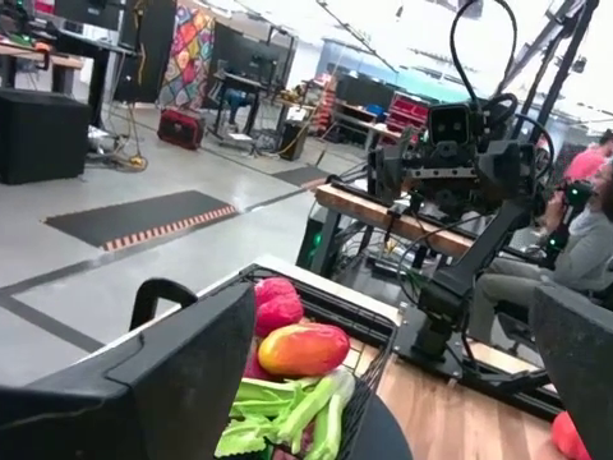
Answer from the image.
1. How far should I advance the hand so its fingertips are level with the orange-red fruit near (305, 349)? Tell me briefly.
Roughly 30.1 centimetres ahead of the tips.
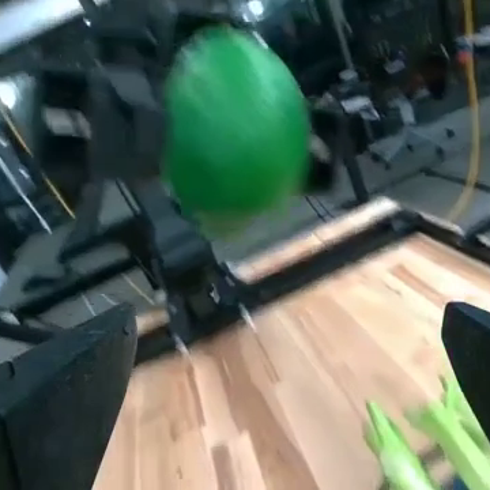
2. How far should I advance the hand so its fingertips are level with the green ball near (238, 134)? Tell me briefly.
Roughly 8.2 centimetres ahead of the tips.
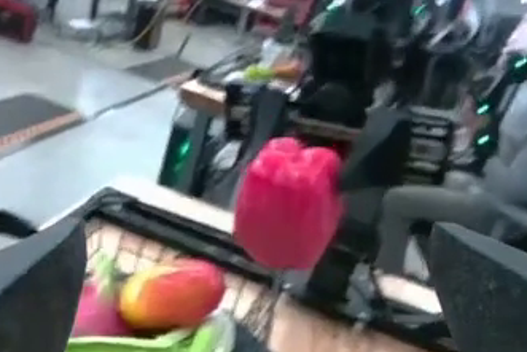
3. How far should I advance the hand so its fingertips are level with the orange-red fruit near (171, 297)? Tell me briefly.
Roughly 30.7 centimetres ahead of the tips.
